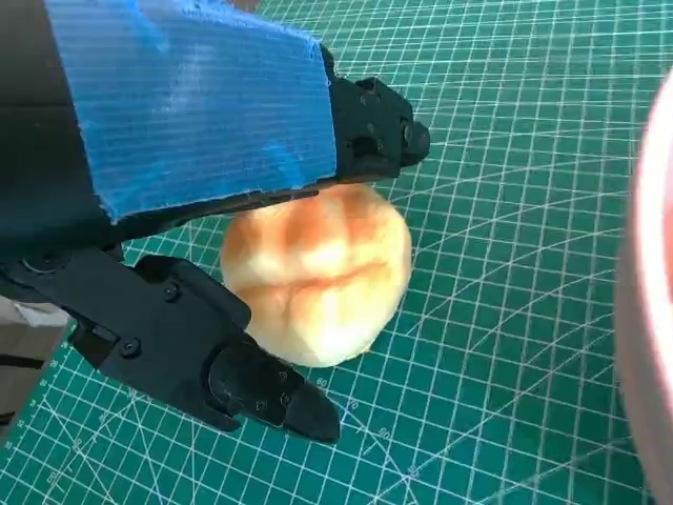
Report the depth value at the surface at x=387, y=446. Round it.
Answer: The depth is 15 centimetres.
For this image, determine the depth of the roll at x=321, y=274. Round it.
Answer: 14 centimetres or so.
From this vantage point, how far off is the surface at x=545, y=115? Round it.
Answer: Maybe 20 centimetres.
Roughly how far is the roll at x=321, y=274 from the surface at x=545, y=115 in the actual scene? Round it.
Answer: My estimate is 14 centimetres.
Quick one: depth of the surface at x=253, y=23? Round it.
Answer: Around 7 centimetres.
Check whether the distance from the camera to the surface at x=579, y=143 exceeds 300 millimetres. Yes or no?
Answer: No.
